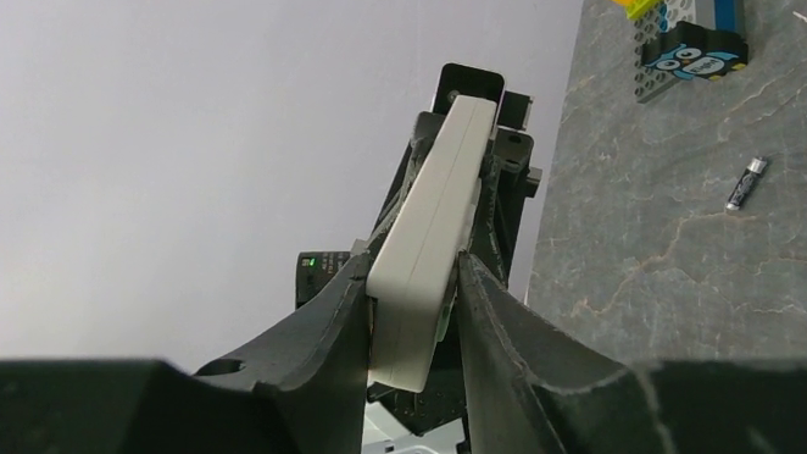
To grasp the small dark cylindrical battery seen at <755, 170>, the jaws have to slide right.
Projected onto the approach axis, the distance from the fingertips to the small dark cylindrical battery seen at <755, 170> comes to one hundred seventy-eight millimetres.
